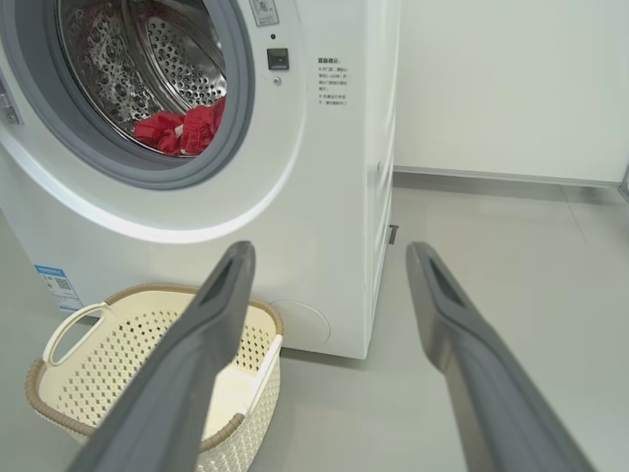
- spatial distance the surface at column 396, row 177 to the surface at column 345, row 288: 77 centimetres
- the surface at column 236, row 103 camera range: 42 centimetres
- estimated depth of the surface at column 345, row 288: 51 centimetres
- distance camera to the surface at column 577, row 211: 98 centimetres
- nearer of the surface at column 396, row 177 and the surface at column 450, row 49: the surface at column 450, row 49
